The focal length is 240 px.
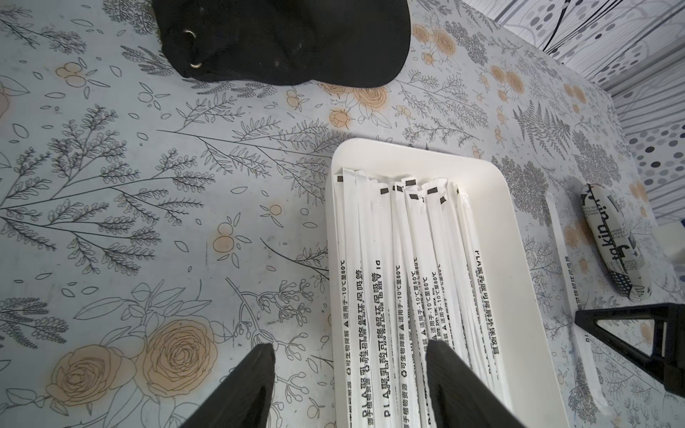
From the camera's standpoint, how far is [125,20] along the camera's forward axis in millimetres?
175

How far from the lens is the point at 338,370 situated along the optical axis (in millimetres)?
166

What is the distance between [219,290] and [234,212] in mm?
50

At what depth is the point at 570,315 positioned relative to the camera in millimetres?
284

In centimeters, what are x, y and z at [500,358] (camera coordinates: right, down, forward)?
(14.3, 12.4, 22.2)

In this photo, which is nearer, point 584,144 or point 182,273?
point 182,273

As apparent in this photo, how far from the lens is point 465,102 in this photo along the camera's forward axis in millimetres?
314

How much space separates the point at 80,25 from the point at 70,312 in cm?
17.5

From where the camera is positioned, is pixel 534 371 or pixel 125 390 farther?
pixel 534 371

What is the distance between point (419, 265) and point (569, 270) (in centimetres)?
24.4

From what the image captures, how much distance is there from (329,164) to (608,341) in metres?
0.342

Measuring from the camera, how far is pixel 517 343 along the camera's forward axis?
0.729 feet

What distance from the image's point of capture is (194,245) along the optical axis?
6.15 inches

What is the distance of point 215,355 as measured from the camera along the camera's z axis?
0.477 feet

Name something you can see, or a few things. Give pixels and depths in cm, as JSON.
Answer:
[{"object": "printed tube", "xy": [607, 240], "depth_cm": 32.6}, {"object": "straws", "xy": [374, 259], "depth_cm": 19.6}, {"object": "black cap", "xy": [281, 40], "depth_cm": 18.8}]

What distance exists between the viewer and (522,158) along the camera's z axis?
333 millimetres

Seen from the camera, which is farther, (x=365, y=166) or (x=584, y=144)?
(x=584, y=144)

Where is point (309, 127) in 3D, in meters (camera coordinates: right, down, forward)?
(-0.032, -0.073, 0.213)
